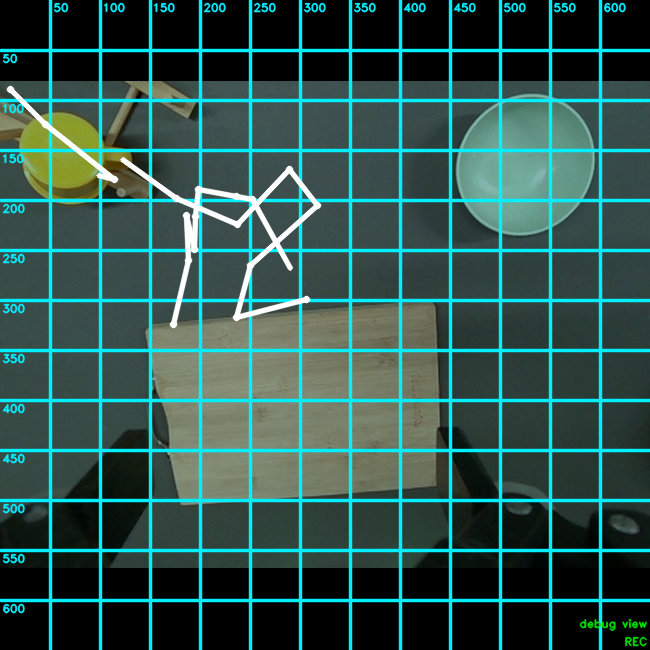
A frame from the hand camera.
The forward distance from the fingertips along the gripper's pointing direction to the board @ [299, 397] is 40.2 centimeters.
